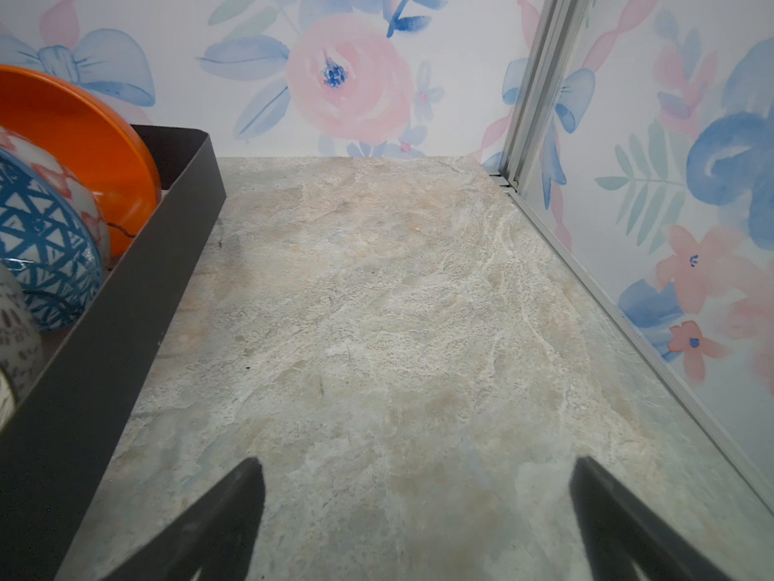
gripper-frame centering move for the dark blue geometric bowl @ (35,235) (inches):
left by 7.0, up by 1.6
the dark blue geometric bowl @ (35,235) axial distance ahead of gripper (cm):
8.8
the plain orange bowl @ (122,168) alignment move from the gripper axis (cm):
left by 20.2, up by 5.8
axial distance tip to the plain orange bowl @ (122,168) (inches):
7.0
